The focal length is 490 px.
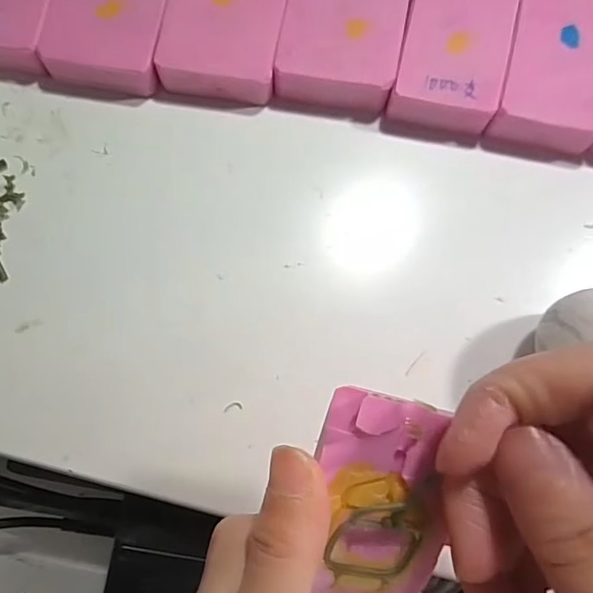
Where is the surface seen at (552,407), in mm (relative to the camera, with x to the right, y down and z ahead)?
(54, 25, 108)

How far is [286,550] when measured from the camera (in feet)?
0.380

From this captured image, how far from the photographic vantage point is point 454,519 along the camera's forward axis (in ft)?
0.397

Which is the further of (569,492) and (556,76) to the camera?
(556,76)

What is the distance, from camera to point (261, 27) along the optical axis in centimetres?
23.5

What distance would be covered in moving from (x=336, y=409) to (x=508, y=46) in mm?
185

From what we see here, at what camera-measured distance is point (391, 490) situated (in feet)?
0.436

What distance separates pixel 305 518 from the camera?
4.71 inches

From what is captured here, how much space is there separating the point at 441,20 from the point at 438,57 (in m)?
0.017

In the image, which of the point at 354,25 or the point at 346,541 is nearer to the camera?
the point at 346,541

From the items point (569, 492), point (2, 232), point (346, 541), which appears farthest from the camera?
point (2, 232)

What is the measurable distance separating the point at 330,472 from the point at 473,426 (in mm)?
40

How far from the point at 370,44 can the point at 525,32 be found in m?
0.066

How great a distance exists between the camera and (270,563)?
0.377ft

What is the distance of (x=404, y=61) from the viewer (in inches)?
9.12

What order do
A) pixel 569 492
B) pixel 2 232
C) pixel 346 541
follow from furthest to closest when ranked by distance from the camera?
1. pixel 2 232
2. pixel 346 541
3. pixel 569 492

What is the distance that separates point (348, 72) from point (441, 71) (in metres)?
0.039

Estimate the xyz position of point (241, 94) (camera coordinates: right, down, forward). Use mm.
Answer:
(-27, -91, 237)

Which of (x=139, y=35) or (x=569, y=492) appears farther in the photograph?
(x=139, y=35)

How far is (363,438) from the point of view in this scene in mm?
130

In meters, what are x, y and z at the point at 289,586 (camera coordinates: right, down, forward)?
(-0.002, 0.073, 0.113)

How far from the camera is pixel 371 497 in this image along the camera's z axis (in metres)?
0.131

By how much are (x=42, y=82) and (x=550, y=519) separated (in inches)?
10.77
